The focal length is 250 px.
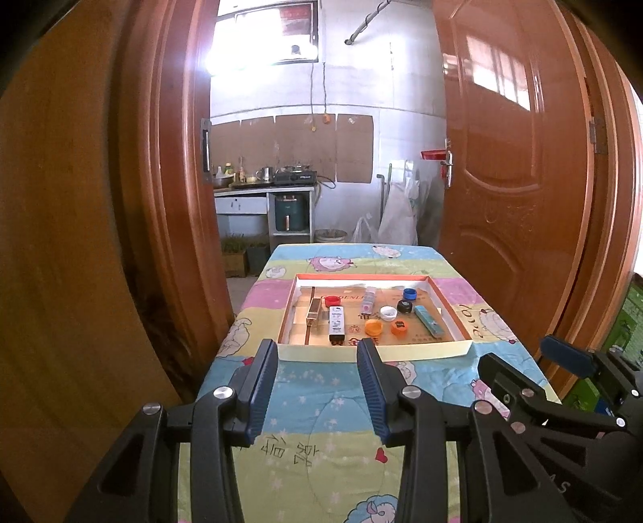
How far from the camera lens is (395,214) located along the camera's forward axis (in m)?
1.568

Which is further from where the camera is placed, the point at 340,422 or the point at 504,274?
the point at 504,274

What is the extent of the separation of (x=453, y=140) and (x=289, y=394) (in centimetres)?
123.1

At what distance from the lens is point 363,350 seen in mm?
108

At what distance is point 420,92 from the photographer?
66.48 inches

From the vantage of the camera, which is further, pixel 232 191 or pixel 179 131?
pixel 232 191

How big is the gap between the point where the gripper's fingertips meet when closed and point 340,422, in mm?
181

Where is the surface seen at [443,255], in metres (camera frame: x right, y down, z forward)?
(0.645, -0.135, 1.163)

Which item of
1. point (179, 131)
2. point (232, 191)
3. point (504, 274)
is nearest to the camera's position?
point (179, 131)

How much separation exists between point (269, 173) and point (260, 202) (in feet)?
1.582

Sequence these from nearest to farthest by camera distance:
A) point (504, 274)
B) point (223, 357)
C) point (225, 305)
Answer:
point (223, 357), point (225, 305), point (504, 274)

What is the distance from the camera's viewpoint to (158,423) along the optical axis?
0.056 metres

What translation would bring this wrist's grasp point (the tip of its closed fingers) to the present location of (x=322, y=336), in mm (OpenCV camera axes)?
(5, 54, 263)

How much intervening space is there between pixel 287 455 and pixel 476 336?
14.37 inches

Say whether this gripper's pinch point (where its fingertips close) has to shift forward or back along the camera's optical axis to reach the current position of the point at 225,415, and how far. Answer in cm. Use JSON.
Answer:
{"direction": "back", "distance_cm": 6.2}

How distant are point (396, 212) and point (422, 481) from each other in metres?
1.676

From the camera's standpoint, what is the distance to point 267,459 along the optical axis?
206mm

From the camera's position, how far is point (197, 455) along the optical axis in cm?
4.8

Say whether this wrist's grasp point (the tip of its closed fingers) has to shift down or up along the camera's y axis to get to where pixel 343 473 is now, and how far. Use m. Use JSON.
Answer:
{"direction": "down", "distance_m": 0.160}

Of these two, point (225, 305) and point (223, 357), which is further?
point (225, 305)

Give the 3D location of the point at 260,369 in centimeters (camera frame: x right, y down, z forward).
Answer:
(-2.4, 3.5, 9.2)

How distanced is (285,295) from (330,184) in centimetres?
186.4

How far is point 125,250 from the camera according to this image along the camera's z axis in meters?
0.239

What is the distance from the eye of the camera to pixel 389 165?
2056 mm

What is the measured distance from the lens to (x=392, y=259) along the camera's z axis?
0.694 m

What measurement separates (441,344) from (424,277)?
22.9cm

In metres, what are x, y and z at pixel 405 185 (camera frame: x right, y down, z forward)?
(0.555, -0.618, 1.438)
